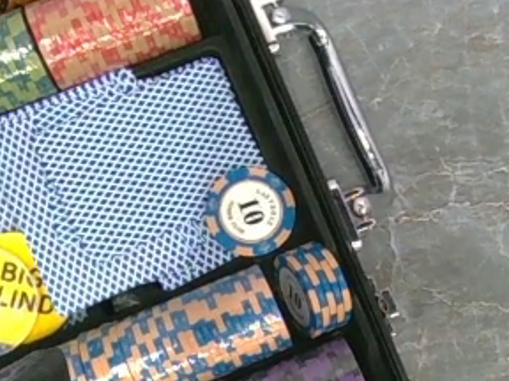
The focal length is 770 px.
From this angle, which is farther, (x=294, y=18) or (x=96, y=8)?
(x=294, y=18)

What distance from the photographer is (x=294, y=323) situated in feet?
1.12

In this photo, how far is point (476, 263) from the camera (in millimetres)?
367

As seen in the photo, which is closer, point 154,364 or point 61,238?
point 154,364

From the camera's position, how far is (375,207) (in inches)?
14.62

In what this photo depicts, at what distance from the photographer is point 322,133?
37.3 centimetres

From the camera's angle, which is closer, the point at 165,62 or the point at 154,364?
the point at 154,364

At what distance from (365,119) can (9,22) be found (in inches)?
6.55

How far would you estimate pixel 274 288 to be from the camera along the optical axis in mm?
344

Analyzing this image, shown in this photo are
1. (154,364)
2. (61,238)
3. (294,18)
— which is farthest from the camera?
(294,18)

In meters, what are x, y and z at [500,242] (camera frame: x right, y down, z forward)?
(0.121, 0.026, 0.369)

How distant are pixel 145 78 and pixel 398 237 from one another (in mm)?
140

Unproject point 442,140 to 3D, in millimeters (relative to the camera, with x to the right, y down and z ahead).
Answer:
(93, -24, 378)

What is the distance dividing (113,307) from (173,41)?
12.1 centimetres

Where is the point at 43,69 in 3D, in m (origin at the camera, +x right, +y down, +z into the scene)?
(-0.089, -0.050, 0.337)

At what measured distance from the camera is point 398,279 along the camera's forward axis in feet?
1.20

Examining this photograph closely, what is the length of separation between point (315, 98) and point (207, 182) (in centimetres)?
7.3

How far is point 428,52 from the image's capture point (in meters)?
0.39

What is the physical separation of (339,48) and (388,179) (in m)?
0.07

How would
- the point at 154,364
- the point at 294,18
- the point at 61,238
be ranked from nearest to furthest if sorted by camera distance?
the point at 154,364 → the point at 61,238 → the point at 294,18

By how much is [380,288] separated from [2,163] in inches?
7.15

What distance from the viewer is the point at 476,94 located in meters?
0.38

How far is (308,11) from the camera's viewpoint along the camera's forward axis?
1.214ft
